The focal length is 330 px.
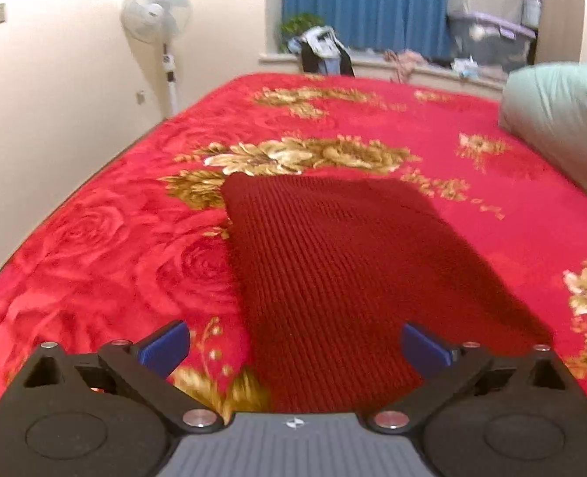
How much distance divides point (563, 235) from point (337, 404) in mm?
548

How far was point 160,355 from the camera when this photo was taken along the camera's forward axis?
10.7 centimetres

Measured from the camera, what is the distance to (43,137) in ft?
3.731

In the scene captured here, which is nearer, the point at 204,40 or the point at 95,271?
the point at 95,271

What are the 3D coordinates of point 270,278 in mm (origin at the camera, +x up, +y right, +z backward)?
(-32, -18, -259)

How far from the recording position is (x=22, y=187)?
1.061 meters

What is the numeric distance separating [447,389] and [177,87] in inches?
89.56

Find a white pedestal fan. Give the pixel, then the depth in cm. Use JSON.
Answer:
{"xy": [157, 18], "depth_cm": 144.5}

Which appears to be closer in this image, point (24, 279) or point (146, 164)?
point (24, 279)

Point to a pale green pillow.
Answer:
(586,136)

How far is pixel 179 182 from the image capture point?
0.557 metres

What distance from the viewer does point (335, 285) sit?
244mm

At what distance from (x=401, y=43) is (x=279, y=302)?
266.2cm

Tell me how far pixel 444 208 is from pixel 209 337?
41.1 centimetres

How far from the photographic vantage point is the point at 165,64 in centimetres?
173.5

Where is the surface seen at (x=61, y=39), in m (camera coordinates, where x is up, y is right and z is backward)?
(0.966, -1.123, -1.047)

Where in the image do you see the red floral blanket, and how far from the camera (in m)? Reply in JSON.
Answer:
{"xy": [100, 250], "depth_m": 0.400}

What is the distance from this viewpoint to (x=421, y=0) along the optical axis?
6.292ft

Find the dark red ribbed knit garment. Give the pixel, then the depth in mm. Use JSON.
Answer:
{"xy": [341, 267], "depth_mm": 255}

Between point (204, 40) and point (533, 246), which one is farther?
point (204, 40)

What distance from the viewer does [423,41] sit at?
2130 mm
